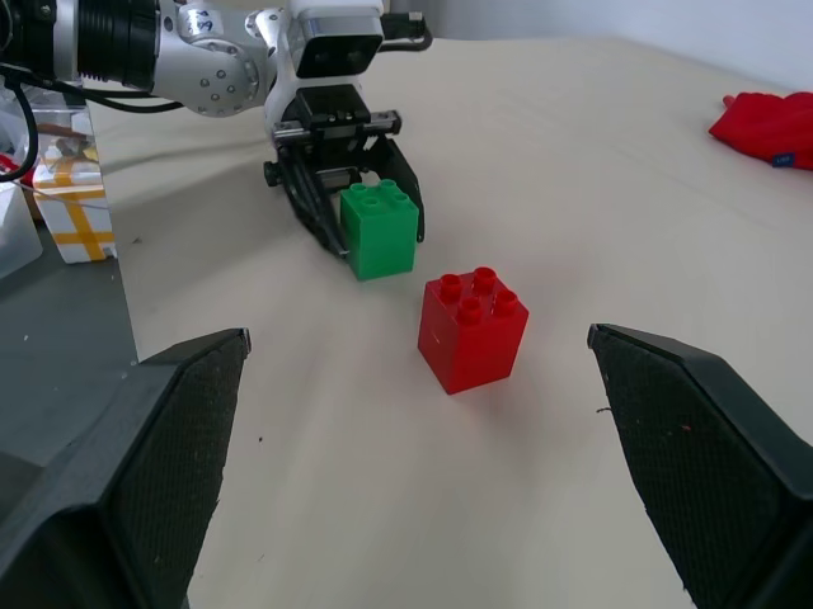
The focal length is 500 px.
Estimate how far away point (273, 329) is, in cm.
23.6
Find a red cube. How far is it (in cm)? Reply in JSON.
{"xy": [473, 317], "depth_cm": 18.7}
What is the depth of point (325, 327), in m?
0.24
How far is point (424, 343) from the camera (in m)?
0.22
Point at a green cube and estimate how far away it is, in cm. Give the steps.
Position in the image: (379, 216)
Edges: (374, 187), (389, 275)
Apparent size = sqrt((389 - 374)^2 + (275 - 187)^2) = 89 px
Physical size ≈ 4.6 cm
Distance from the camera = focal length * physical size / apparent size = 500 * 4.6 / 89 = 25.8 cm
